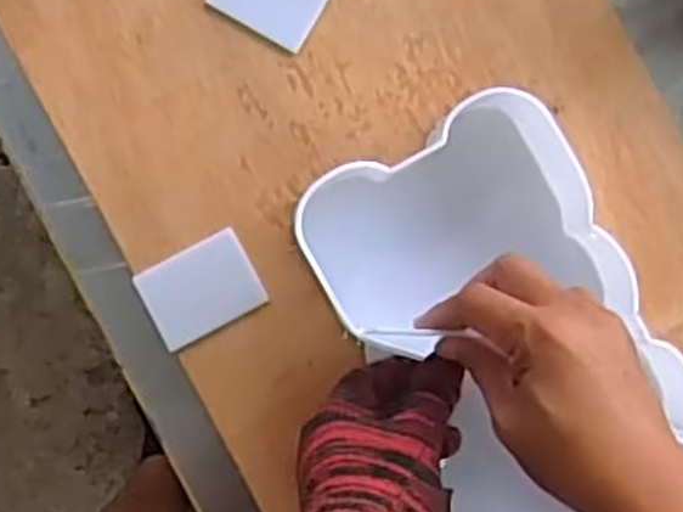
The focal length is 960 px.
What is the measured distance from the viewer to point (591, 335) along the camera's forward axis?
17.75 inches

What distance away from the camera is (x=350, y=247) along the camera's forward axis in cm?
57.3

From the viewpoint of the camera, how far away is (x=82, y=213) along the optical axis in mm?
575

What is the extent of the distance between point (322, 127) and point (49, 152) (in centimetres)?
16.4

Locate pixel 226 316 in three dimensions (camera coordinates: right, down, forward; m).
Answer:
(-0.067, 0.035, 0.571)

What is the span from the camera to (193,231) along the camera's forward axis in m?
0.571

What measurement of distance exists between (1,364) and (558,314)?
1.022 m

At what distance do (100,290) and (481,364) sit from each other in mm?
237

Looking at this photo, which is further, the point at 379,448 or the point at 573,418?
the point at 379,448

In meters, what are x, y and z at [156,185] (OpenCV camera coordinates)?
(-0.109, -0.042, 0.568)

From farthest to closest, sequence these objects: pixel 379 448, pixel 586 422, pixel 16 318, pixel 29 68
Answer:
pixel 16 318
pixel 29 68
pixel 379 448
pixel 586 422

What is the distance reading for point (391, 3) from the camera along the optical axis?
58.3 centimetres

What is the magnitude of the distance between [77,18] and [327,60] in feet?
0.492

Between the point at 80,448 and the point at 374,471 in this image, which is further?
the point at 80,448

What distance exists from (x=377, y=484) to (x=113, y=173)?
9.46 inches

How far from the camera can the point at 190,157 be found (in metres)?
0.571

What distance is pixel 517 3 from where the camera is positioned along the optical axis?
0.587m

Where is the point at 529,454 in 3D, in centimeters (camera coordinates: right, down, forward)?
(8.8, 9.3, 45.4)

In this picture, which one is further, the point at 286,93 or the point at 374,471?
the point at 286,93

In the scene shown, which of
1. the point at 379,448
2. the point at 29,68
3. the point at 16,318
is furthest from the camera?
the point at 16,318

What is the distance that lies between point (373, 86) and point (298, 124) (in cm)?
5.2

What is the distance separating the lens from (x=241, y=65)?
57.5cm

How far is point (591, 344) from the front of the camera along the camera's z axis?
0.448 meters
